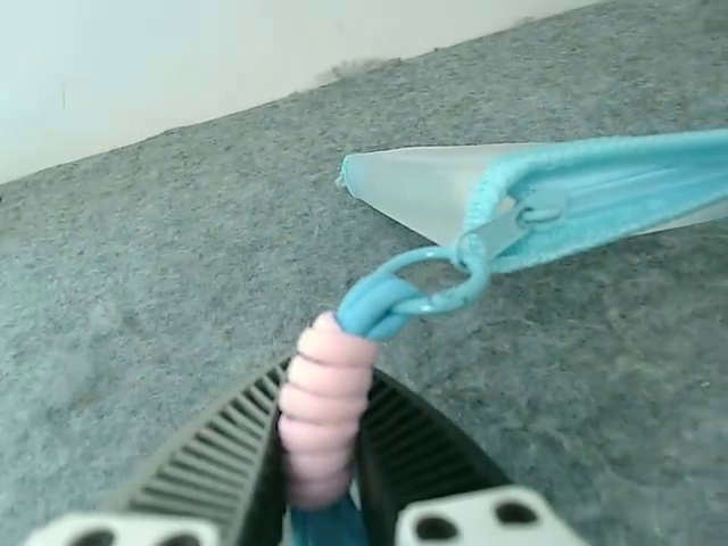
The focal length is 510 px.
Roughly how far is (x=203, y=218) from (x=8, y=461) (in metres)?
0.169

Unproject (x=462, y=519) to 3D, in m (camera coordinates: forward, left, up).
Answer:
(0.074, -0.014, -0.035)

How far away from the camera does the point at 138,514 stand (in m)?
0.078

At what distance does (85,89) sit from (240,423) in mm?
377

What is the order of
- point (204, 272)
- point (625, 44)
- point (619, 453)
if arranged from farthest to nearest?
point (625, 44) > point (204, 272) > point (619, 453)

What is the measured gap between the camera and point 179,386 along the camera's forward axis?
0.254 metres

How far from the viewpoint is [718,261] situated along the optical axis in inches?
9.34

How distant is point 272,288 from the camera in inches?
11.17

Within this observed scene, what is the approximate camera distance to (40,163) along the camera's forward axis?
41.6cm

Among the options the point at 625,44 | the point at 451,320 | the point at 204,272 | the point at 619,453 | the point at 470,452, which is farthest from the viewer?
the point at 625,44

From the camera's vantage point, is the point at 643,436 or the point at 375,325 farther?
the point at 643,436

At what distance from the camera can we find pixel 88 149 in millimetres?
415

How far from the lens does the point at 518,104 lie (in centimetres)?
34.6

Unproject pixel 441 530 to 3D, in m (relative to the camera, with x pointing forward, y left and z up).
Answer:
(0.075, -0.012, -0.037)

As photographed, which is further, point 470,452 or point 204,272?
point 204,272

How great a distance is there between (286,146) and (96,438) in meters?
0.225

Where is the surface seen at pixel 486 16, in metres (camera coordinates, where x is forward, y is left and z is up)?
(0.400, -0.096, 0.201)

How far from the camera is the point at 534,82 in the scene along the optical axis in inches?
14.09

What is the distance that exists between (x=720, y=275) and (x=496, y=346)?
0.106m

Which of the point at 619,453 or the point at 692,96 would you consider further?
the point at 692,96

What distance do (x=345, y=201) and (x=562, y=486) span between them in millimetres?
197

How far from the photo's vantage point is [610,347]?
22.1cm

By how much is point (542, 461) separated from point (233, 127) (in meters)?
0.326
